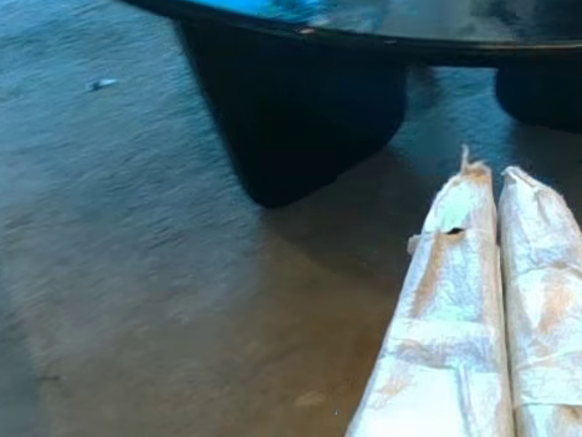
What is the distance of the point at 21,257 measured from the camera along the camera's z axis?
3.340 feet

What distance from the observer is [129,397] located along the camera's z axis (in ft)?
2.859

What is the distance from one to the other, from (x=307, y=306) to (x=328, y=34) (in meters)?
0.457

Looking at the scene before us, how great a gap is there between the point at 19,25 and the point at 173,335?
2.227ft

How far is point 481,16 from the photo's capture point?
0.530m

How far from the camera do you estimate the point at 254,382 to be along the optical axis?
86.8 centimetres

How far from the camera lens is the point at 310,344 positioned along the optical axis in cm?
89.5

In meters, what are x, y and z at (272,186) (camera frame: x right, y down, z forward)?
(-0.018, -0.038, 0.995)

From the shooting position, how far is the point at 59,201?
1080 mm

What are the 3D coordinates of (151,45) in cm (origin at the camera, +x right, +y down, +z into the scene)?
(-20.8, -26.4, 129.3)

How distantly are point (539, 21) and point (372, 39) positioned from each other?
0.369 feet

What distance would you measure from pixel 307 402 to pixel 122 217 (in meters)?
0.360

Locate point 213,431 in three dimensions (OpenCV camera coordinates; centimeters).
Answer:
(-7.6, 21.7, 83.4)

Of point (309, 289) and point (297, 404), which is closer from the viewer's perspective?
point (297, 404)

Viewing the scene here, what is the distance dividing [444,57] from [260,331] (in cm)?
47.6

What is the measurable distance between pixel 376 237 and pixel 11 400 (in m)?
0.438

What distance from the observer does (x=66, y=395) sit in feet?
2.892

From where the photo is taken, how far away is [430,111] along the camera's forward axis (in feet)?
3.737

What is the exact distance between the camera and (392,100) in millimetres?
1040
